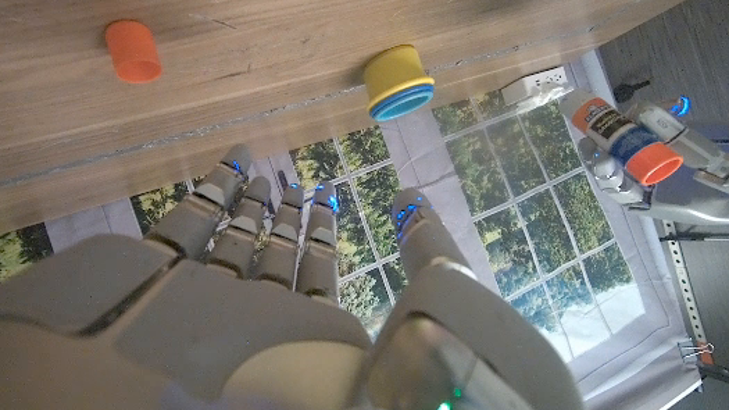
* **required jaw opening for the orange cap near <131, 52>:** 26 mm
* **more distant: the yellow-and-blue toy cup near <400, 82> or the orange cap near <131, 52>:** The yellow-and-blue toy cup
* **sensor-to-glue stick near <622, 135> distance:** 254 mm
